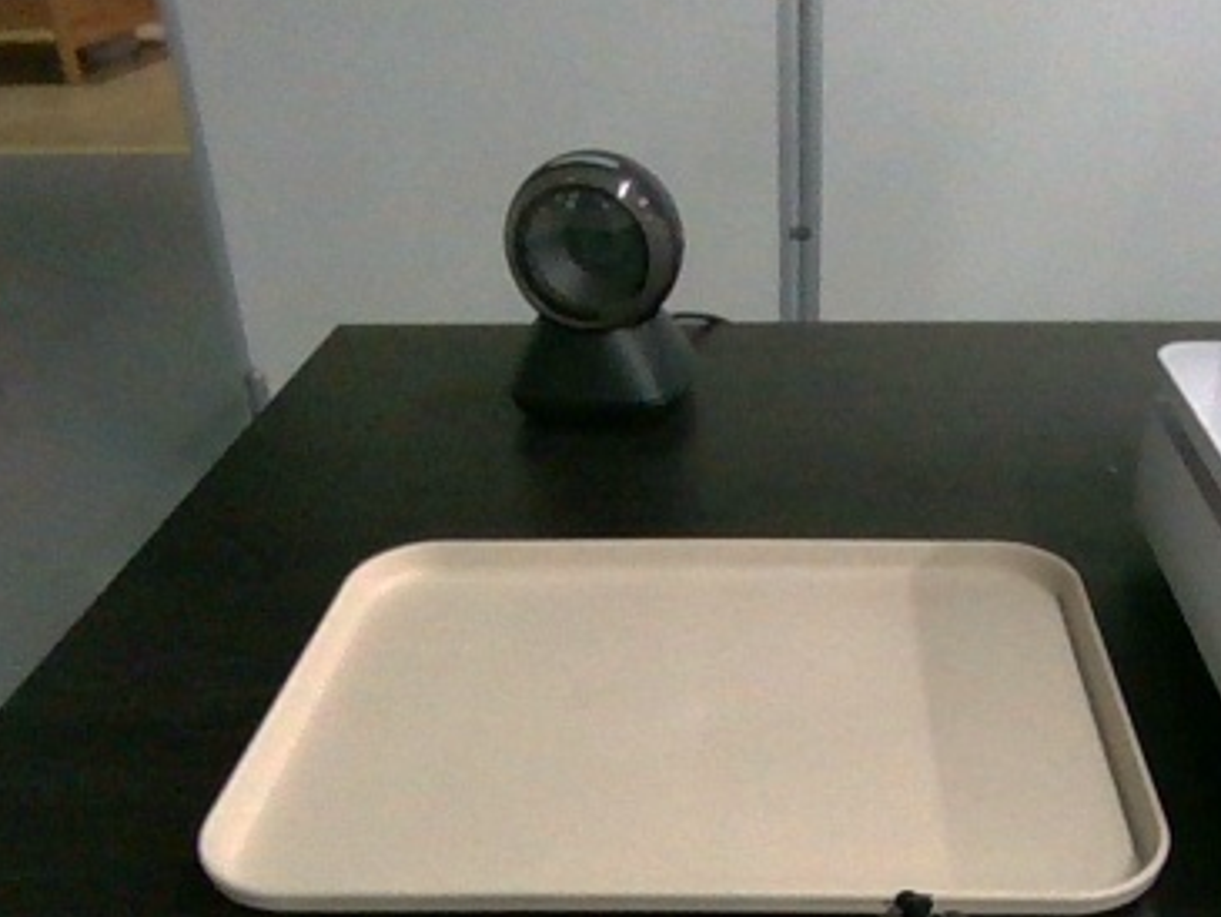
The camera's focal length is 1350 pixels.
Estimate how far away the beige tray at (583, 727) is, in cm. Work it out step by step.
True span ≈ 30.0 cm
Edge pixels: (262, 727), (1129, 727)
Apparent span = 1129 - 262 = 867 px
Depth = focal length · true span / apparent span = 1350 · 30.0 / 867 = 46.7 cm
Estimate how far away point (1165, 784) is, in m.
0.447
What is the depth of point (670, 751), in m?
0.470
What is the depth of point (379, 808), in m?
0.443
